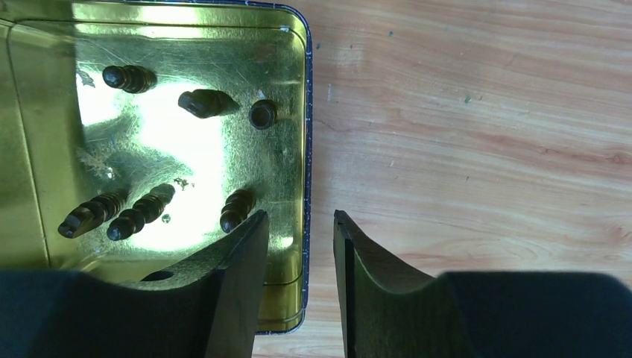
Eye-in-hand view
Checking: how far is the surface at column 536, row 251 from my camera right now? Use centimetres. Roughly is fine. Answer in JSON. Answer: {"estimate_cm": 24}
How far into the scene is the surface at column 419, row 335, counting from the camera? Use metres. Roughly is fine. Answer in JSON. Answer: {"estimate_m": 0.04}
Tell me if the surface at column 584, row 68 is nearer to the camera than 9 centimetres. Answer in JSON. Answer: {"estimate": false}
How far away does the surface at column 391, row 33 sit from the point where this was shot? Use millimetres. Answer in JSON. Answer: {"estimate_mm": 197}
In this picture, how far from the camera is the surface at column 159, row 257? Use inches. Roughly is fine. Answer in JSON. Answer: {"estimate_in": 9}
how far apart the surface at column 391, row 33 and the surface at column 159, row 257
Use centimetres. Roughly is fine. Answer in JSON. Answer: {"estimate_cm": 21}
